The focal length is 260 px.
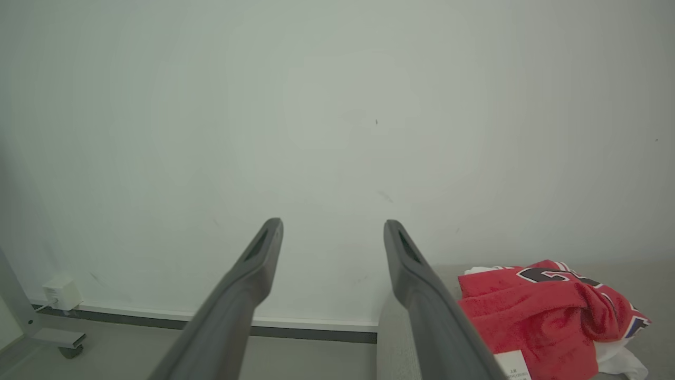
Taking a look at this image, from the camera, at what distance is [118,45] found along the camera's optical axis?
54.8cm

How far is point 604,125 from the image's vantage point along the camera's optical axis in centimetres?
47.0

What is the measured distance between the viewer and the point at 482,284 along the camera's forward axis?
1.044ft

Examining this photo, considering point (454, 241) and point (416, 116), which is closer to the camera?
point (416, 116)

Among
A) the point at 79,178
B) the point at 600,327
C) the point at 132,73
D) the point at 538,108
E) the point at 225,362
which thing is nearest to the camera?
the point at 225,362

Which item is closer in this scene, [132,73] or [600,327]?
[600,327]

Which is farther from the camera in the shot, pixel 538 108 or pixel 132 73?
pixel 132 73

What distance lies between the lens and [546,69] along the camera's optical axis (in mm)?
457

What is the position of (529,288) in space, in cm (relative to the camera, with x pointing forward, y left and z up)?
(26.4, -20.2, -8.3)

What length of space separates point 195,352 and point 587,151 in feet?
2.287

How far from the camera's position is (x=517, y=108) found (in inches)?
19.16

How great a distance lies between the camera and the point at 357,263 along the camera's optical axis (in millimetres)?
657

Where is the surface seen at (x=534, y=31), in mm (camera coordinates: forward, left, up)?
(439, -352, 315)

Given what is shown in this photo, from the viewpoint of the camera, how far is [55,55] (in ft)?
1.881

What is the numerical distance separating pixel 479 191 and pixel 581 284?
1.148ft

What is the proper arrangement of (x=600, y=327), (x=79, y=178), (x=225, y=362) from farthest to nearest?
(x=79, y=178)
(x=600, y=327)
(x=225, y=362)

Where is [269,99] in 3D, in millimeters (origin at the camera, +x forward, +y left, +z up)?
(546, 141, 234)

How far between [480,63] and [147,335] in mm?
1139

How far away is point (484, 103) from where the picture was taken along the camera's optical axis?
49.2 cm

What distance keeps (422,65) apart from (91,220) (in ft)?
3.121

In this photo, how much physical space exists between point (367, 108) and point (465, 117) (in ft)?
0.637

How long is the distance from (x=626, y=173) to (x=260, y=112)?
762mm

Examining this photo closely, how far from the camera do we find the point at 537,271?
11.51 inches
